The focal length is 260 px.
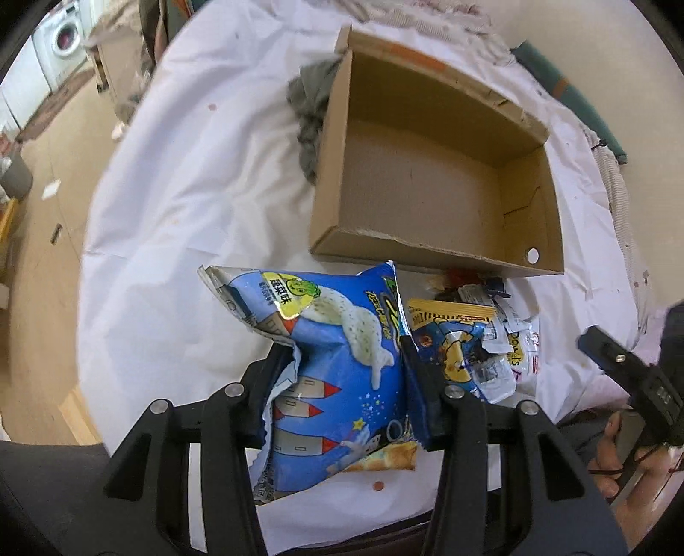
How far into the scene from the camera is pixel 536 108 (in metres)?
0.514

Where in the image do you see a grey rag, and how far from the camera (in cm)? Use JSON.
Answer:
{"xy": [310, 115], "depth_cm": 28.8}

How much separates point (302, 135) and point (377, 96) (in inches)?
4.04

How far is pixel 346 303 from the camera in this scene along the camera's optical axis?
88mm

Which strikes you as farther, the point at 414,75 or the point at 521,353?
the point at 521,353

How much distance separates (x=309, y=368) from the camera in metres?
0.078

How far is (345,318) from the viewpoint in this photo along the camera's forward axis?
0.084 metres

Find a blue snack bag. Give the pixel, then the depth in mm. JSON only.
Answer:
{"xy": [337, 376], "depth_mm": 76}

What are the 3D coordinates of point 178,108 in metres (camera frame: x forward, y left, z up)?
(0.231, 0.205, 0.205)

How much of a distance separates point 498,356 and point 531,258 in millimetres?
154

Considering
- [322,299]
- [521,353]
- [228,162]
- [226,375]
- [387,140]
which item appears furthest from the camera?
[387,140]

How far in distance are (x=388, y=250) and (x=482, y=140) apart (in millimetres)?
238

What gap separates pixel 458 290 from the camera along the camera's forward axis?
0.258m

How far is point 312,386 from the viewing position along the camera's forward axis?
0.075m

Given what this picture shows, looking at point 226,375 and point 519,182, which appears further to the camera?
point 519,182

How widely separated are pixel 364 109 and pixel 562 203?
442mm

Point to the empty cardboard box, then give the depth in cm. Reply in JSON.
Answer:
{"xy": [431, 170], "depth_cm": 30.4}

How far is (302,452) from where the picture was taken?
69 millimetres

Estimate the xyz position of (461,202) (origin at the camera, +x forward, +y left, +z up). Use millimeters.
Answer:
(312, -155, 95)

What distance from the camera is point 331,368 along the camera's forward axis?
76mm
